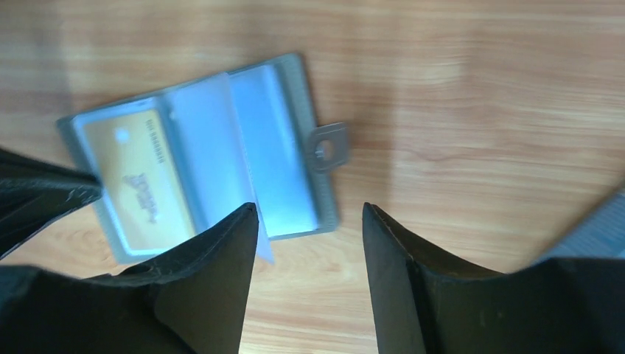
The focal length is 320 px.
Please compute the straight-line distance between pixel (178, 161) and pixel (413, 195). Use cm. 13.9 cm
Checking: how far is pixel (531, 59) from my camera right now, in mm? 155 mm
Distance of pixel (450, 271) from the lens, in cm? 7.2 cm
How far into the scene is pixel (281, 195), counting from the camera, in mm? 193 mm
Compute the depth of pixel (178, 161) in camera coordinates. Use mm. 186 mm
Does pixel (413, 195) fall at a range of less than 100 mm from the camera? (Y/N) N
